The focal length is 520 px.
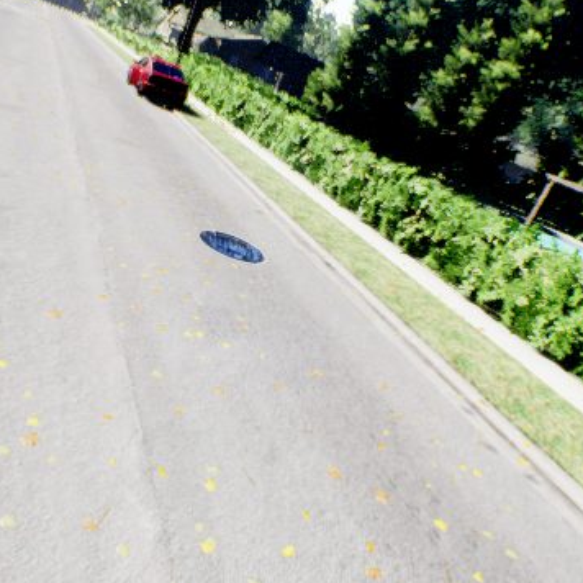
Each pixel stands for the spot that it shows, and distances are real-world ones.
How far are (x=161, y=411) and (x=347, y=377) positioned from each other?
8.26ft

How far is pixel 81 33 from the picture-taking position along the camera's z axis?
44164mm

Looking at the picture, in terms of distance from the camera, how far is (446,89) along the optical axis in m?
40.6

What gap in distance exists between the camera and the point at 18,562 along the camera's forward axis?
108 inches

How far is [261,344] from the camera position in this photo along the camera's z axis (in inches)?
233

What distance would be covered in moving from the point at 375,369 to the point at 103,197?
4957 mm

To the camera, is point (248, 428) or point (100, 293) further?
point (100, 293)

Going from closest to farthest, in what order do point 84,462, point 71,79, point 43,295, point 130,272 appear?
1. point 84,462
2. point 43,295
3. point 130,272
4. point 71,79

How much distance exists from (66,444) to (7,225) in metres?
3.53

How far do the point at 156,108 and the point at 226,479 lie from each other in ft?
60.2

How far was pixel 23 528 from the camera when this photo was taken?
9.54 feet

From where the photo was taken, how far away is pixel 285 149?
743 inches

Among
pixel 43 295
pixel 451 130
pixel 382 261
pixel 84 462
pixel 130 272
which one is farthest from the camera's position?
pixel 451 130

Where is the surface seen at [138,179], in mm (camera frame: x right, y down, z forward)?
(-3000, -2201, 9803)

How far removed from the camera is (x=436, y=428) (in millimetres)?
5944

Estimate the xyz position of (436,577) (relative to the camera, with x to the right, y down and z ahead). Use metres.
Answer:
(0.99, 1.97, 3.99)

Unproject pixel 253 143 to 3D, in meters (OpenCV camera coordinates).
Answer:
(-1.59, -5.96, 20.33)

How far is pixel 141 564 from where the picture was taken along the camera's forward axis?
120 inches

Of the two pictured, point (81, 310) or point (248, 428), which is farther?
point (81, 310)

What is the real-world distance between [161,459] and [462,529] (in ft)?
8.33

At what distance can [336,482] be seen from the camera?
4.41 m

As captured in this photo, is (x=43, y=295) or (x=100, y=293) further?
(x=100, y=293)

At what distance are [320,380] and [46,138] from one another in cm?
768
